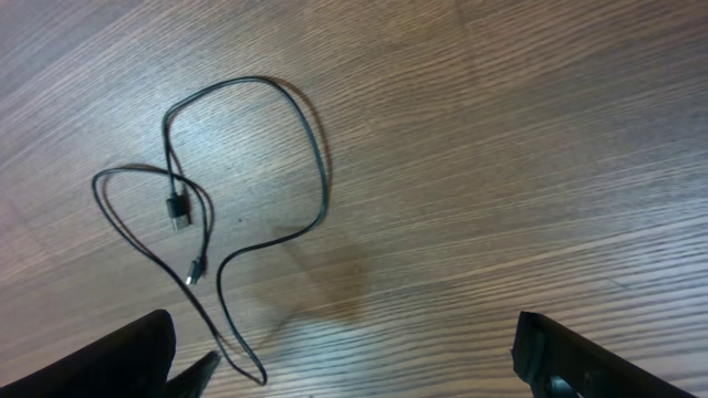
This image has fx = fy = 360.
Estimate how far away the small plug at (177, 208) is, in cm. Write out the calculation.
Actual size ≈ 3.2 cm
Opposite edges: (174, 193), (181, 228)
Size in the image = √((181 − 174)² + (228 − 193)²) = 36 px
Distance = focal length × actual size / size in the image = 360 × 3.2 / 36 = 32.0 cm
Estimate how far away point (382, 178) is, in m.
0.262
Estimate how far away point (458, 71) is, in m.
0.227
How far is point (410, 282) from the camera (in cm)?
28.5
